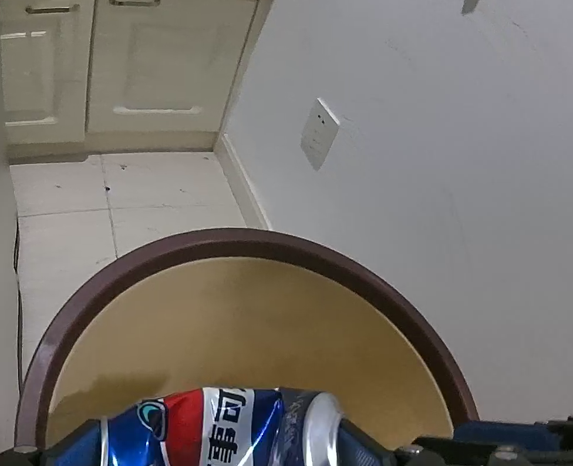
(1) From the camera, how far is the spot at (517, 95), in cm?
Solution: 42.0cm
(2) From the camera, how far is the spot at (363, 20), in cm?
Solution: 63.4cm
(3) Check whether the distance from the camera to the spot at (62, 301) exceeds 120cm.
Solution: no
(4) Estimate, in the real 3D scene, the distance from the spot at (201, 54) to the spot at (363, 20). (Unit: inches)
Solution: 16.9in
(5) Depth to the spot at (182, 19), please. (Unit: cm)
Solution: 84.3cm
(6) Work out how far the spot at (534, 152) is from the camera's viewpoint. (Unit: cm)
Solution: 40.8cm
